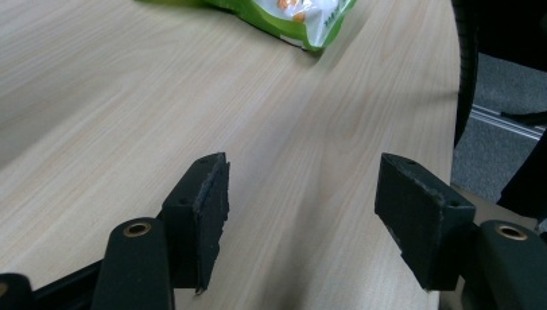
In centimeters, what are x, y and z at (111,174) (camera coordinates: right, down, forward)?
(-9.3, 1.1, 16.9)

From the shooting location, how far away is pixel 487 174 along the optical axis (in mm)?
985

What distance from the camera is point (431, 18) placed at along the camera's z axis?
31.3 centimetres

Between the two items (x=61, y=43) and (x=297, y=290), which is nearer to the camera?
(x=297, y=290)

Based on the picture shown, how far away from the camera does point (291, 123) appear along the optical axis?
20.3cm

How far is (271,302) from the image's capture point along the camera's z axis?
13.3cm

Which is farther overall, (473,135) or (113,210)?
(473,135)

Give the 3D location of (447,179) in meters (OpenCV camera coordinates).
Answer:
(0.110, 0.016, 0.181)

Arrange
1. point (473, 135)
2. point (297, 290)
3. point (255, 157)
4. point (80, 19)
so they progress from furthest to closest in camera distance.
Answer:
point (473, 135), point (80, 19), point (255, 157), point (297, 290)

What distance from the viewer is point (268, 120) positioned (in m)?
0.203

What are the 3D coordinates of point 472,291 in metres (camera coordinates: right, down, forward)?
(0.047, 0.033, 0.068)

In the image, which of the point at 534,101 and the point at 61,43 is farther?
the point at 534,101

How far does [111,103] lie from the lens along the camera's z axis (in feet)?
0.665

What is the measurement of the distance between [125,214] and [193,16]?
205 mm

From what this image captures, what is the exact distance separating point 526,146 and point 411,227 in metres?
1.343

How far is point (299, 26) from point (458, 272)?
21.8cm

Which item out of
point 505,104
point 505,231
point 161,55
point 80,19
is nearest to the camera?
point 505,231

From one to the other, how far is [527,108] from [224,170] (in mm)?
1552

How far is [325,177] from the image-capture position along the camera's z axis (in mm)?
177

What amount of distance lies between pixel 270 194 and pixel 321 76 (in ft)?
0.388

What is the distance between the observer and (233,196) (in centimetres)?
16.5

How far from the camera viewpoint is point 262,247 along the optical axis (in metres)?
0.149

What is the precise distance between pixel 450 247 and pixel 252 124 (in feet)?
0.482
